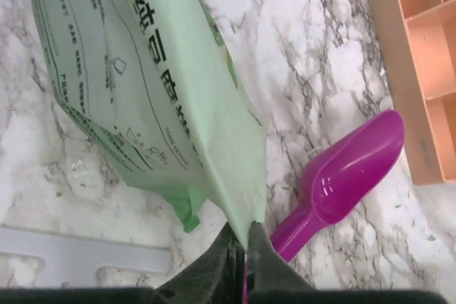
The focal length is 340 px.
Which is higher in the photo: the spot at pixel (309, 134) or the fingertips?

the spot at pixel (309, 134)

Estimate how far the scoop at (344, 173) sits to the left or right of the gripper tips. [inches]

right 3.4 in

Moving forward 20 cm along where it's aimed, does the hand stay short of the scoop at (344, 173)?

no

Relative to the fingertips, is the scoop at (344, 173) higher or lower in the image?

higher

